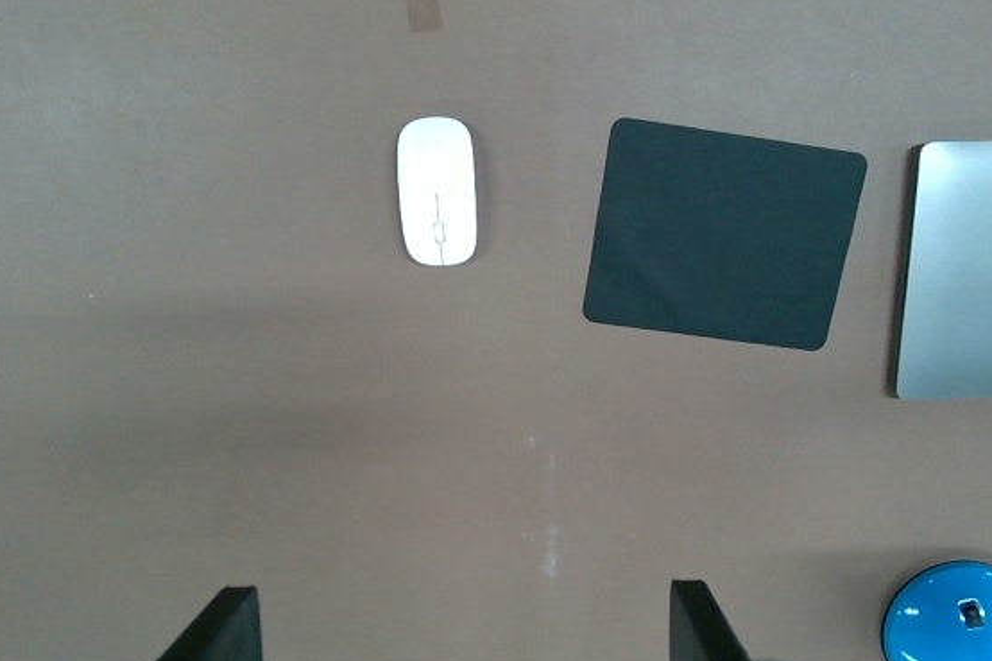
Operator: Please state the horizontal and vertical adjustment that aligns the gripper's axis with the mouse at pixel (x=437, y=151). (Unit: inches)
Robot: 1.9 in left, 6.7 in up
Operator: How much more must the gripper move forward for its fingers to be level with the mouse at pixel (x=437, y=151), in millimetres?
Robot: 384 mm
